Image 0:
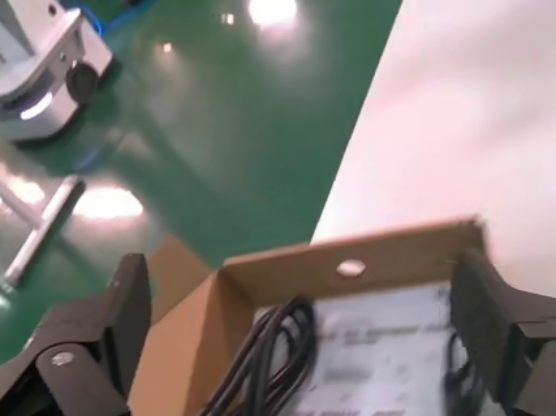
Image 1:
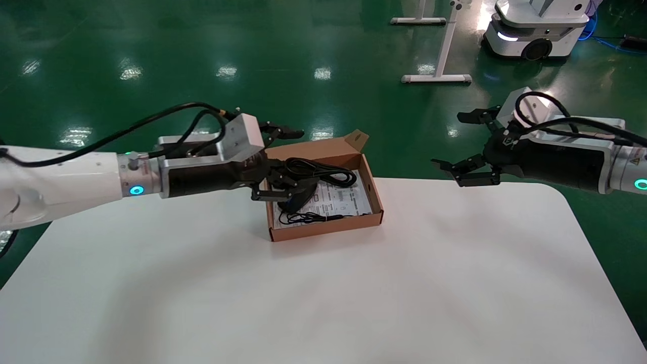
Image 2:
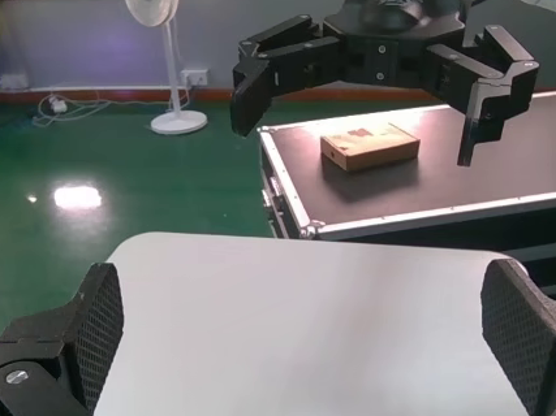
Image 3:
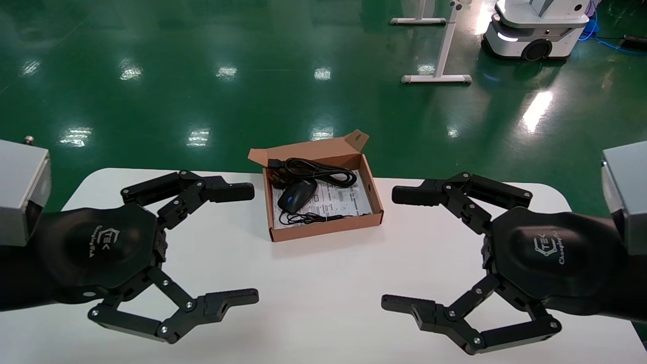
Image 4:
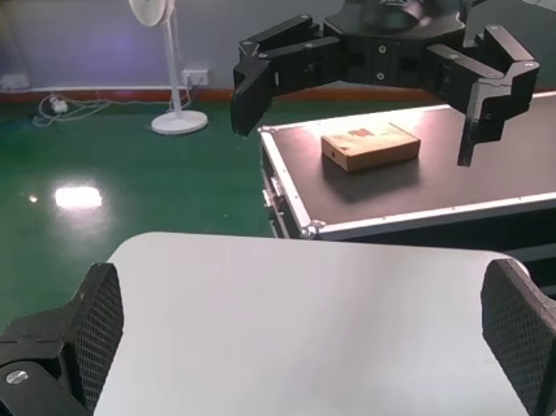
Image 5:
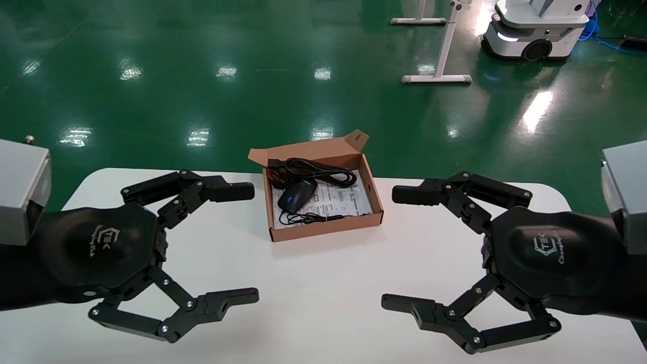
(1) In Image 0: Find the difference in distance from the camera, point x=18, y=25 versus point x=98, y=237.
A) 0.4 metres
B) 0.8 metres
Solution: A
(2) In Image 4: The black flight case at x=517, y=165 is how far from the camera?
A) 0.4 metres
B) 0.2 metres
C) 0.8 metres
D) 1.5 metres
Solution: D
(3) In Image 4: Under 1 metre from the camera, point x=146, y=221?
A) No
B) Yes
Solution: A
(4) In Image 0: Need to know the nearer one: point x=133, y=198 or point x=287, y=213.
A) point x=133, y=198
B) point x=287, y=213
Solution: B
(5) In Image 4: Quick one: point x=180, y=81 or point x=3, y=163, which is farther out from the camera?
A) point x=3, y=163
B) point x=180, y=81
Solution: B
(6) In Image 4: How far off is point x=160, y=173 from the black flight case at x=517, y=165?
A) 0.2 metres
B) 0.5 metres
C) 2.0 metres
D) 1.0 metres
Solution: C
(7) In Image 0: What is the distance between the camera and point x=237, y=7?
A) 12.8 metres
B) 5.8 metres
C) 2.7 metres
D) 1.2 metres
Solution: C
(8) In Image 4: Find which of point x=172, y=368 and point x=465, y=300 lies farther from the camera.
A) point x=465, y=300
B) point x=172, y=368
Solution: A
